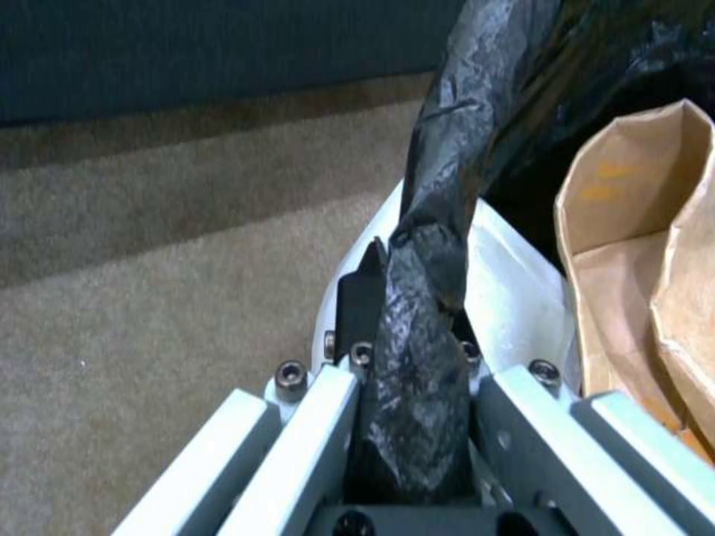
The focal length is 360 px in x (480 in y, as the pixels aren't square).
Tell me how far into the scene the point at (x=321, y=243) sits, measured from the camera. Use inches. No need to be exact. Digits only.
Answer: 20
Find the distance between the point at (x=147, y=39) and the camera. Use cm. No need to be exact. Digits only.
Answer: 26
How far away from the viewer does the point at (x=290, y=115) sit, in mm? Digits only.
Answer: 575
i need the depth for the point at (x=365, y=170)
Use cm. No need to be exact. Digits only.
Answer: 58
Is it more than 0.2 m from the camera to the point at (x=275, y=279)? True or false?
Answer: True.
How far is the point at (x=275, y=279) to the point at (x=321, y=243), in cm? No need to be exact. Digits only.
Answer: 8
